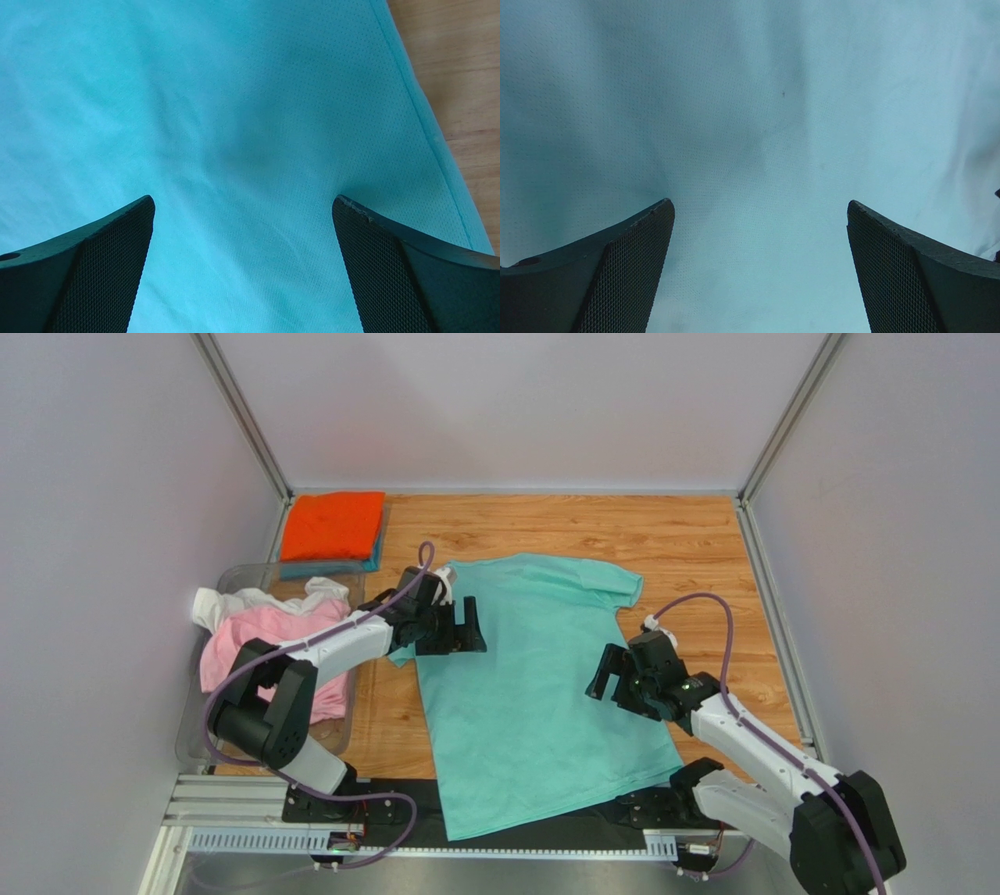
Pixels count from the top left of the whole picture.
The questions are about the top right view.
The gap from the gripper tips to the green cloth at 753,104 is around 6.2 centimetres.
